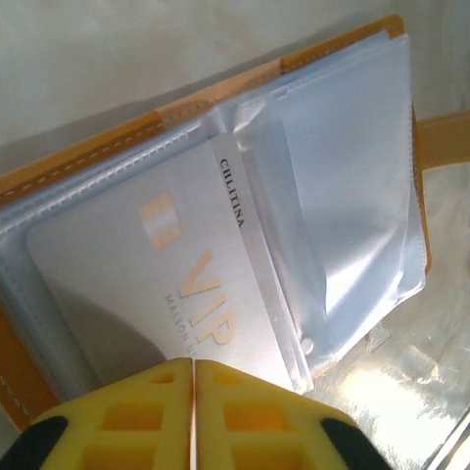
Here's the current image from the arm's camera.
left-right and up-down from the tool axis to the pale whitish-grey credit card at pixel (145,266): 1 centimeter left / 3 centimeters up.
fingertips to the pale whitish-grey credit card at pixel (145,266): 3 centimeters.
